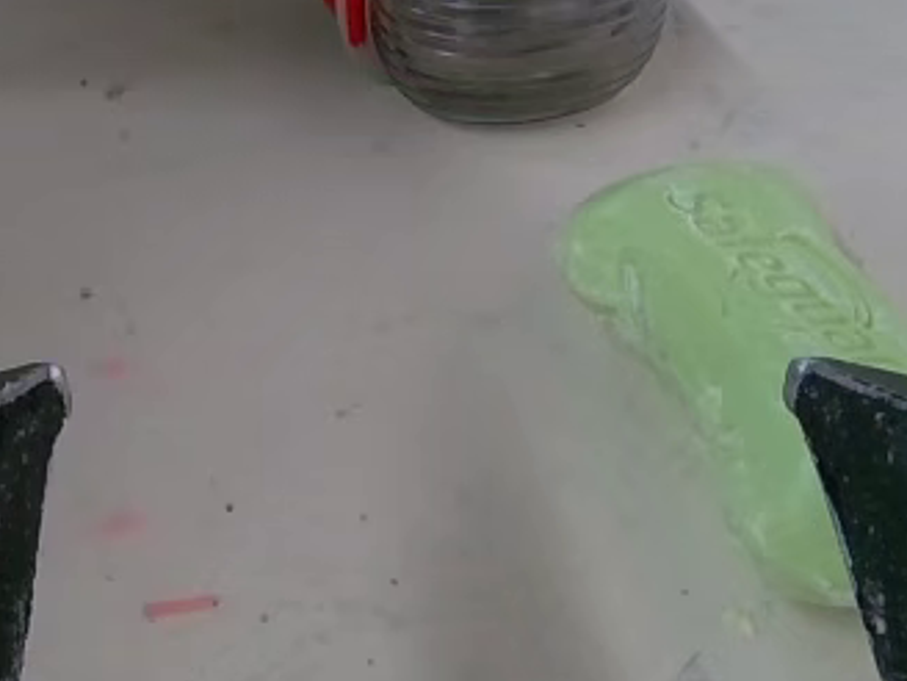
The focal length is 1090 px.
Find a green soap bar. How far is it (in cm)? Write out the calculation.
Pixel: (714, 267)
Opposite edges: (694, 420), (873, 285)
Apparent span = √((873 − 694)² + (420 − 285)²) = 224 px
True span ≈ 3.8 cm
Depth = focal length × true span / apparent span = 1090 × 3.8 / 224 = 18.5 cm
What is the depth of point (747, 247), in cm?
18.3
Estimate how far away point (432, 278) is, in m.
0.23
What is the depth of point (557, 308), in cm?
22.0
